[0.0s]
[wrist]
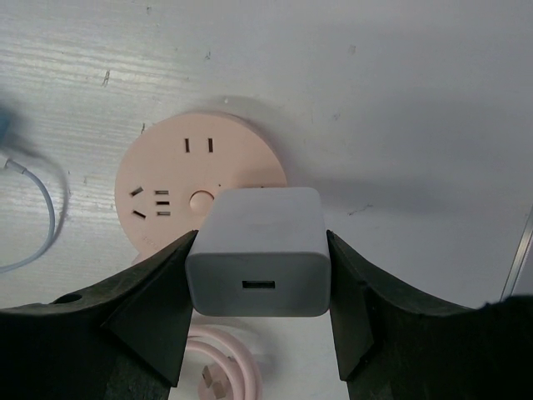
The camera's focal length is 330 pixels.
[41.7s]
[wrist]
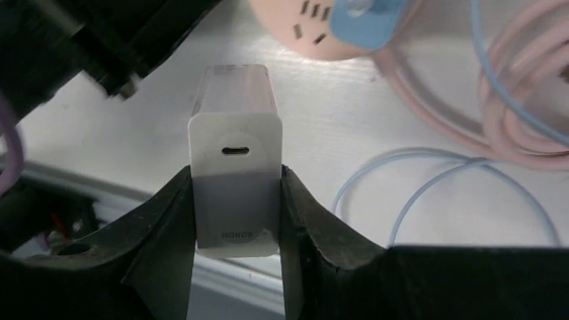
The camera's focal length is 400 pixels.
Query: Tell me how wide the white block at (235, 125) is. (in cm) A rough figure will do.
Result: 3 cm
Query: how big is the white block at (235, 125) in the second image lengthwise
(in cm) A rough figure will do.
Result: 7 cm
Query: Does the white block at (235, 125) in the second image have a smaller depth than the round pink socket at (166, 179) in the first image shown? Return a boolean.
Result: true
